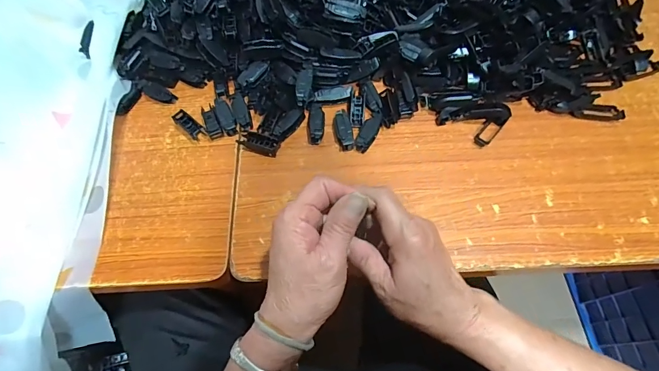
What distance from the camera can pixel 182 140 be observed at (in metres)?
0.438

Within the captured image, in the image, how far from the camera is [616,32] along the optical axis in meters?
0.467

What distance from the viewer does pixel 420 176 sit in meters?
0.407

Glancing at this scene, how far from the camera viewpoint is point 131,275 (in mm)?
368

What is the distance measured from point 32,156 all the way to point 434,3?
514mm

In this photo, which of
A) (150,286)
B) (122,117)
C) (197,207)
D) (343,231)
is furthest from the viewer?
(122,117)

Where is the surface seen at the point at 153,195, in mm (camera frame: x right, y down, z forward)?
(-196, 11, 408)

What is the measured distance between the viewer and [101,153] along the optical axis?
0.416 metres

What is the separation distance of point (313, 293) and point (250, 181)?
0.633 feet

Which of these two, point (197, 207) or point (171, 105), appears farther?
point (171, 105)

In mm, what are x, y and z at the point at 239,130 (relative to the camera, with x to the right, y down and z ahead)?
(-107, -66, 433)

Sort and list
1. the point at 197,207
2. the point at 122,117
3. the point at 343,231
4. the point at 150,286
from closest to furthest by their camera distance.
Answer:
the point at 343,231 < the point at 150,286 < the point at 197,207 < the point at 122,117

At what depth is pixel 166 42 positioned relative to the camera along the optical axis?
464 mm

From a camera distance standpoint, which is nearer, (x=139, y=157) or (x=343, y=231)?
(x=343, y=231)

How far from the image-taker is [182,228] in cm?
39.0

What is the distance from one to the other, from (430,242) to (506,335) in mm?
86

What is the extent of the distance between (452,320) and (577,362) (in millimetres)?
94

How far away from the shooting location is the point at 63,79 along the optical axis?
45.7 centimetres

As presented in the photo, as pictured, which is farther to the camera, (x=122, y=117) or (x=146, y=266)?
(x=122, y=117)

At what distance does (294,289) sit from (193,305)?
31.3 centimetres

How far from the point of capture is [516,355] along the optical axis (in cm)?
26.5

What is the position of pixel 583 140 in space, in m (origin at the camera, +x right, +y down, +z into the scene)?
(0.290, -0.051, 0.416)

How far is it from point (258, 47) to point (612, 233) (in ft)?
1.410
